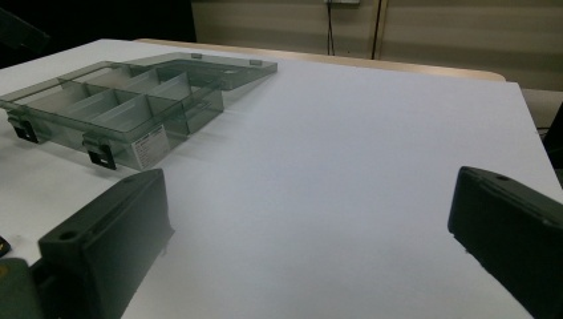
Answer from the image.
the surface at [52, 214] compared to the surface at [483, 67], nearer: surface at [52, 214]
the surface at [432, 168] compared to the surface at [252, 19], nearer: surface at [432, 168]
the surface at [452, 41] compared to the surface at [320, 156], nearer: surface at [320, 156]
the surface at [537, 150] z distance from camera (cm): 25
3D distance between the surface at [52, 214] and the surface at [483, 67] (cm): 169
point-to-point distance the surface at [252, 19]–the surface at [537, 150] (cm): 161
